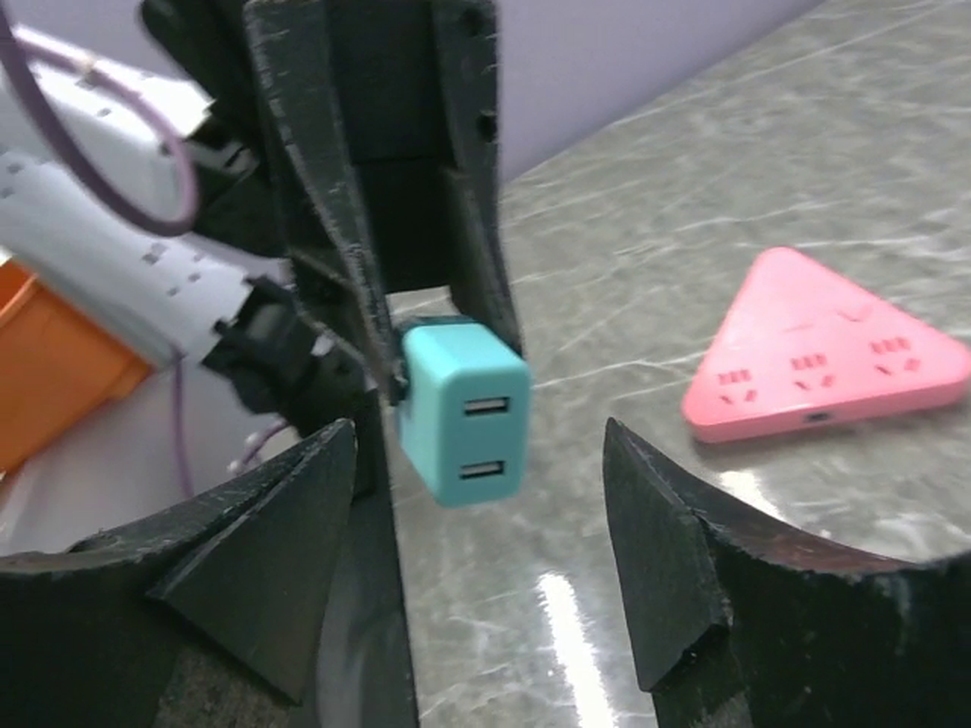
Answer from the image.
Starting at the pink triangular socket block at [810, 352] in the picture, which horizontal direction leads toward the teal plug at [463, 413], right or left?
Left
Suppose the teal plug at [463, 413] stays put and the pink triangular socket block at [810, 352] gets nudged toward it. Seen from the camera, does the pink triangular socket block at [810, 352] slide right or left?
Left
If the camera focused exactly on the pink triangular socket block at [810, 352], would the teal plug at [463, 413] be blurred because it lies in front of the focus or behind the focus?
In front of the focus
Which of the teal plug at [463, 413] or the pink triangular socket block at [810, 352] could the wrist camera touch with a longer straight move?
The pink triangular socket block
